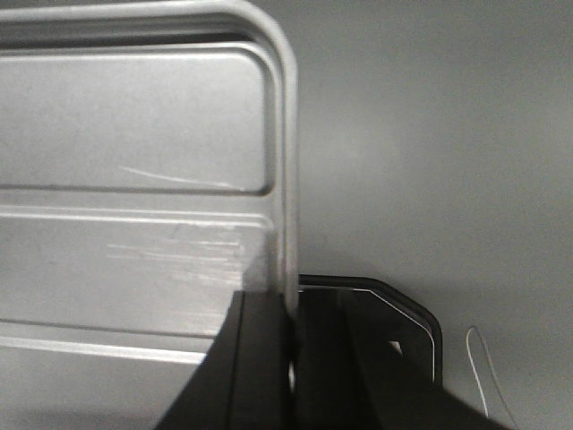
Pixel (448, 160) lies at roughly 935 mm from the camera.
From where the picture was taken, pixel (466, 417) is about 64 mm away.
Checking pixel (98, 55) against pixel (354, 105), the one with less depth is pixel (98, 55).
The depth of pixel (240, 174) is 122 mm.
